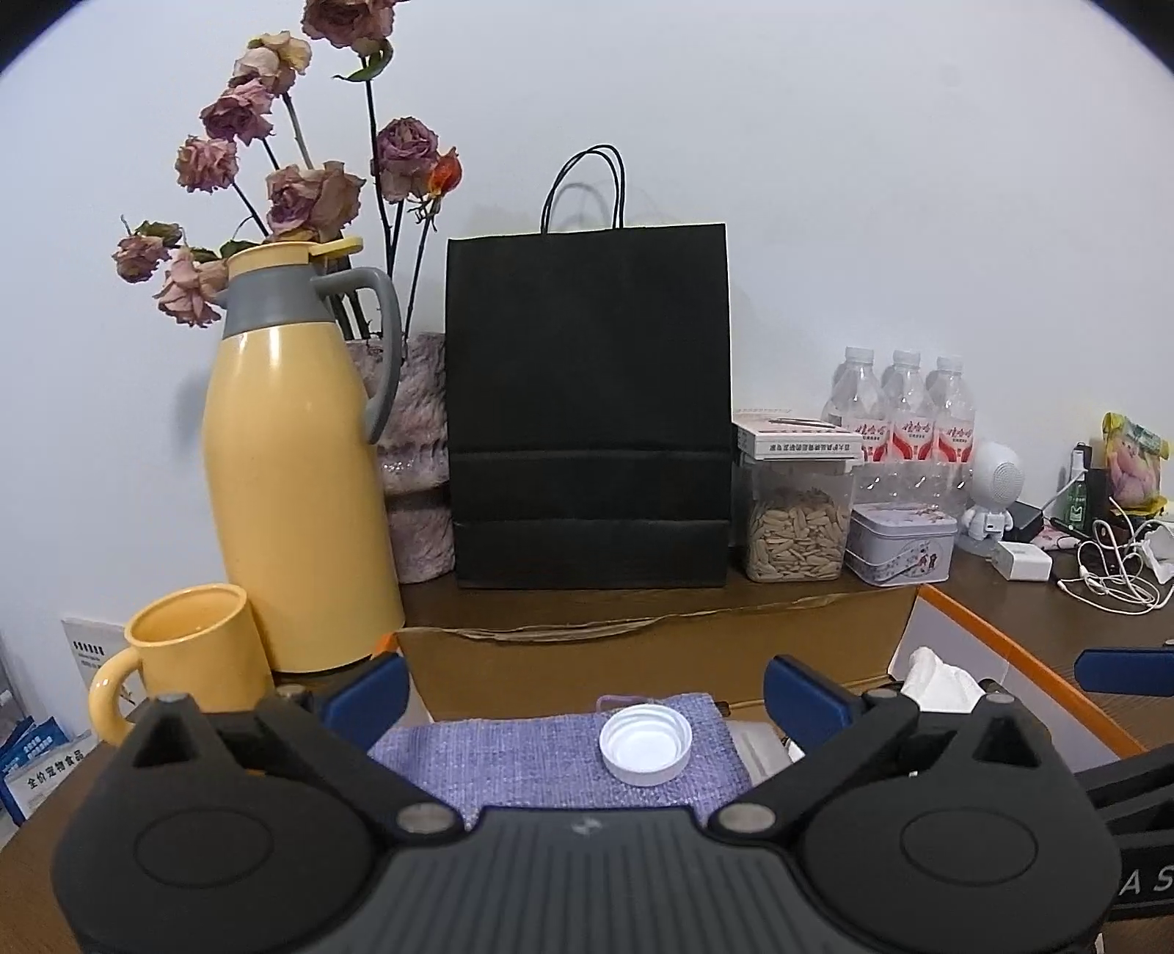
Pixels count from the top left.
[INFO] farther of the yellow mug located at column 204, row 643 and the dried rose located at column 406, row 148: The dried rose.
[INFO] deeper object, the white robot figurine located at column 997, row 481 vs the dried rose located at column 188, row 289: The white robot figurine.
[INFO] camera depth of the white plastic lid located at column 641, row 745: 6.5 in.
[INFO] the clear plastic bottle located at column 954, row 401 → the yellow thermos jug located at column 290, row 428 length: 25.4 in.
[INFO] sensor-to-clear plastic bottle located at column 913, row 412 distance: 20.4 in.
